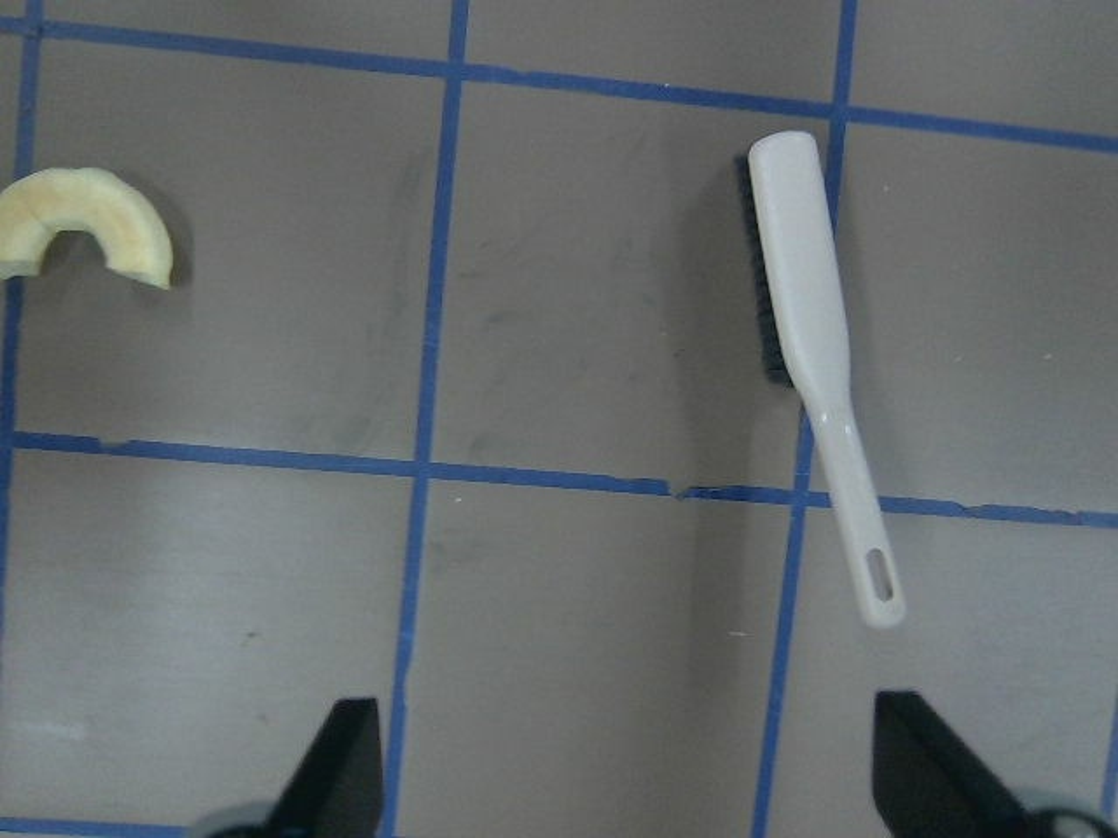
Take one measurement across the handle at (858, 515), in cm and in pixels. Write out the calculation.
Actual span: about 12.2 cm
Edges: (831, 411), (887, 626)
Span in the image = sqrt((887 - 831)^2 + (626 - 411)^2) = 222 px
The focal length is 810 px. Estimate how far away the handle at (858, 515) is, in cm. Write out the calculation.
Depth = focal length * actual span / span in the image = 810 * 12.2 / 222 = 44.5 cm
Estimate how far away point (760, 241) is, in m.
0.50
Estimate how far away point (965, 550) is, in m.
0.53
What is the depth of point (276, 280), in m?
0.48
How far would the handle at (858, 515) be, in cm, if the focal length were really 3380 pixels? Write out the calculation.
Depth = focal length * actual span / span in the image = 3380 * 12.2 / 222 = 185.7 cm
